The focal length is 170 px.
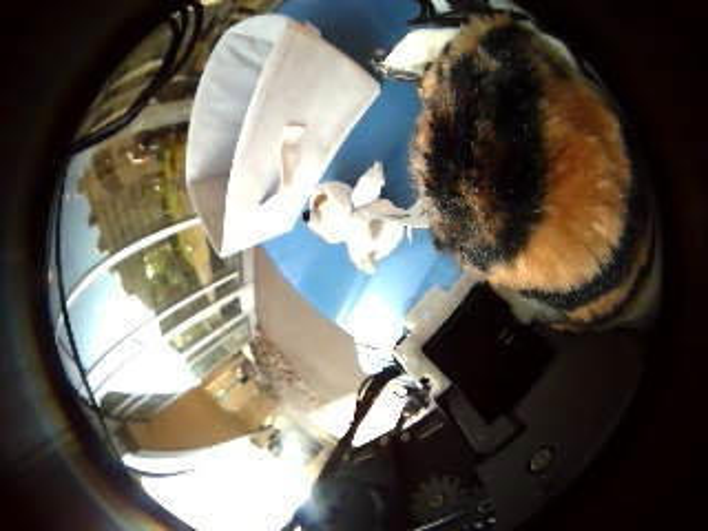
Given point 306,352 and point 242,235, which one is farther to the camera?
point 306,352

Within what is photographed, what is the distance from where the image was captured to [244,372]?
14.334 feet

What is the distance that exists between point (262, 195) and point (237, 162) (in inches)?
2.99

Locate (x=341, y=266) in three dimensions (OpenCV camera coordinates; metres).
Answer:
(-0.022, 0.010, 0.323)

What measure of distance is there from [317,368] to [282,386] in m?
3.550

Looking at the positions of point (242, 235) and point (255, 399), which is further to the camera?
point (255, 399)

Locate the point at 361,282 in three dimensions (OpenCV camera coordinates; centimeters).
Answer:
(1.6, 3.9, 31.2)

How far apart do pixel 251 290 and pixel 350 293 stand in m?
3.008

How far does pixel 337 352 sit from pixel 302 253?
2.045 metres

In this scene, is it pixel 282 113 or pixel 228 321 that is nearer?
pixel 282 113

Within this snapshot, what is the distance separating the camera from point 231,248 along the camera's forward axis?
23.8 cm

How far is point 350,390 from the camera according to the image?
7.905ft

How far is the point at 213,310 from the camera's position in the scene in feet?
7.157

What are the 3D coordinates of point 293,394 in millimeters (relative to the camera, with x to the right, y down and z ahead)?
(-2082, 4641, 4682)

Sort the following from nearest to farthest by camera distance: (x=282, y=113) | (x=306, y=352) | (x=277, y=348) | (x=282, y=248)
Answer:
(x=282, y=113), (x=282, y=248), (x=306, y=352), (x=277, y=348)

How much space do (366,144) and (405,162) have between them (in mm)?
62

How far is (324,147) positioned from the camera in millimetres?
202

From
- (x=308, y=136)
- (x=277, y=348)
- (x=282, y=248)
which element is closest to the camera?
(x=308, y=136)

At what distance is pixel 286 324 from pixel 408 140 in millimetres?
2877

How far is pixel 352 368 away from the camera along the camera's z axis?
1998 millimetres

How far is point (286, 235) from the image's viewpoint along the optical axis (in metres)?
0.382

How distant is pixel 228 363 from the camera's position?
394.5cm

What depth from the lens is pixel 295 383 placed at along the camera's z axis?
402.7 centimetres
